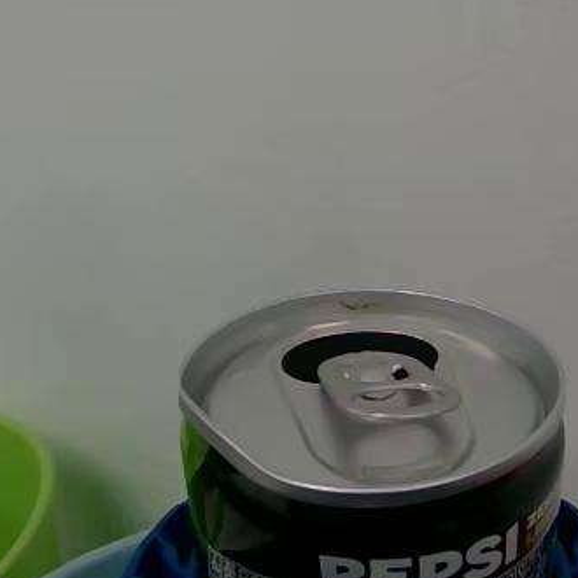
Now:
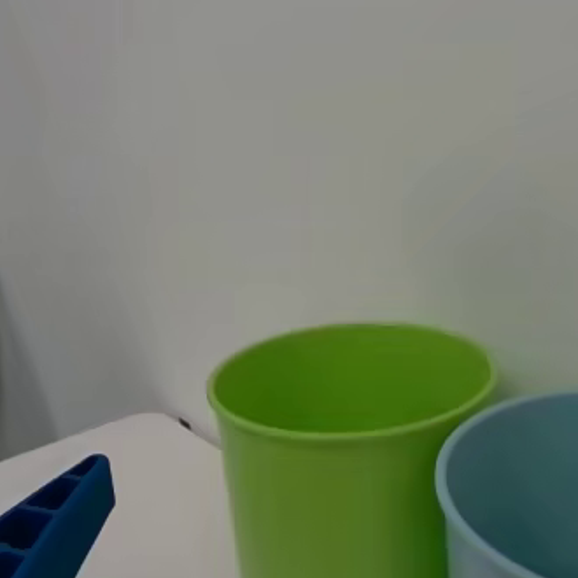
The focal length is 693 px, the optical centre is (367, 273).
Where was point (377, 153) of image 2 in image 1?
out of view
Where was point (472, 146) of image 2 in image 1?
[5, 149]
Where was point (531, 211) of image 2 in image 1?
[99, 250]
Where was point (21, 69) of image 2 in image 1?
out of view
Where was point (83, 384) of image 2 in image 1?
out of view
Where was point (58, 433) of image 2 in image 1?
out of view
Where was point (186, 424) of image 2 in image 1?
out of view
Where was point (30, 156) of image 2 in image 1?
out of view
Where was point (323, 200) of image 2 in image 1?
out of view
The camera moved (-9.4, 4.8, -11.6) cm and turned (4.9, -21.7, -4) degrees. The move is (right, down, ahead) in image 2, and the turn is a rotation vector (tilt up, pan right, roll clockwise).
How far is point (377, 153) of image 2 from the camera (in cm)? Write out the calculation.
In image 1: out of view, so can't triangulate
Depth by eye ~ 48.6 cm
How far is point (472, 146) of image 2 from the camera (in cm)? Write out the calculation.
In image 1: (5, 149)
Lens distortion: small
Without the rotation = (5, 149) rotated by (-4.9, 21.7, 4) degrees = (304, 207)
Shift in x = 304 - 472 = -168 px
Pixels from centre = 304 - 367 = -63 px
Depth = (focal length * move right - pixels from centre * move ahead) / shift = (693 * (-9.4) - (-63) * (-11.6)) / (-168) = (-6514.2 - 730.8) / (-168) = -7245 / (-168) = 43.1 cm
